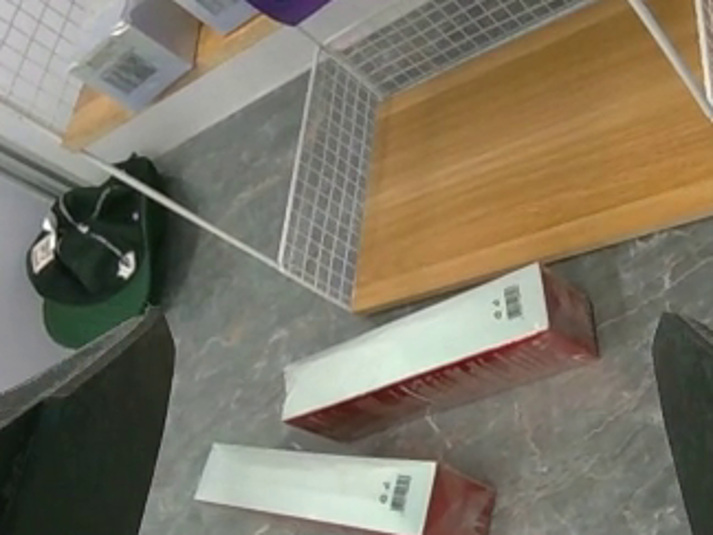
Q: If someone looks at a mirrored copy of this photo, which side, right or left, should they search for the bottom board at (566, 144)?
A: Left.
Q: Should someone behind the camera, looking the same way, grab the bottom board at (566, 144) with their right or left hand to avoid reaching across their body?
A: Right.
